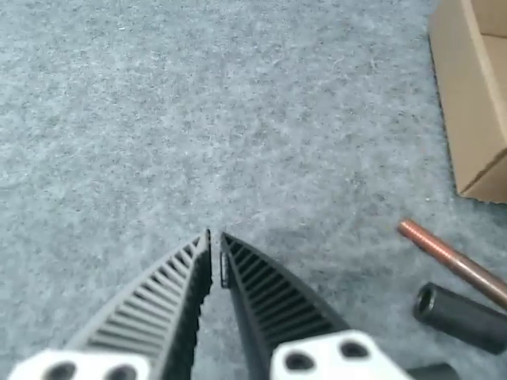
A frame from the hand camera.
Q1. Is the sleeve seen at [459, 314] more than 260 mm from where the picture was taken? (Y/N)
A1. N

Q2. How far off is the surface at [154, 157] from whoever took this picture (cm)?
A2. 19.5 cm

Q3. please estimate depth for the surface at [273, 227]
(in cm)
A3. 18.5 cm

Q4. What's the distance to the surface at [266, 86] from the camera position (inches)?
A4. 8.7 in

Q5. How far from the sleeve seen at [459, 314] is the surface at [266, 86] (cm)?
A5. 15.5 cm

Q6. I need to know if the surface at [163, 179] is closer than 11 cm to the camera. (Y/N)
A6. N

